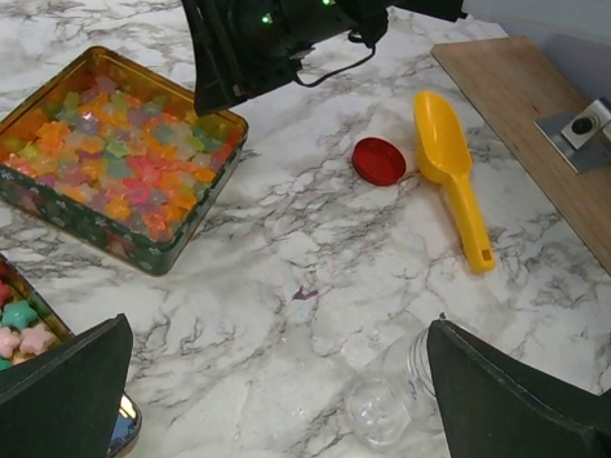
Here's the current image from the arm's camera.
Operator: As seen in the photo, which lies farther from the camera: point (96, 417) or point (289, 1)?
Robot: point (289, 1)
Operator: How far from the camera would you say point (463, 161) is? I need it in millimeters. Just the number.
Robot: 590
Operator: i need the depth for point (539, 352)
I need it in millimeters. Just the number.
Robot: 521
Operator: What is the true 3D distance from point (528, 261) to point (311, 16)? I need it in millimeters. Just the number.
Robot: 395
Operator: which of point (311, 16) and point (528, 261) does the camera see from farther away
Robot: point (528, 261)
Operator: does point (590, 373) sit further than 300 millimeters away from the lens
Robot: Yep
